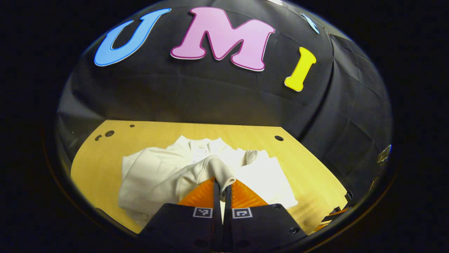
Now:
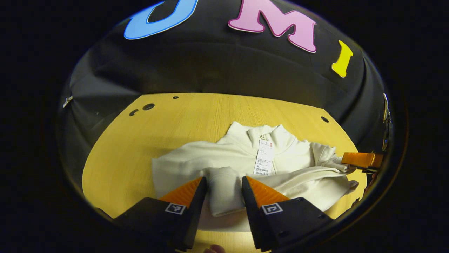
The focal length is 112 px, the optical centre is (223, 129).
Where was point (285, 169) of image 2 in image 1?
hidden
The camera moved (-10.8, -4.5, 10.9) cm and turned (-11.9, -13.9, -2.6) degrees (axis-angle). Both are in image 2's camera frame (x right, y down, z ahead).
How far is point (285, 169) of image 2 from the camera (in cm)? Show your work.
Match in image 1: hidden, so can't triangulate
Estimated depth ≈ 22.5 cm
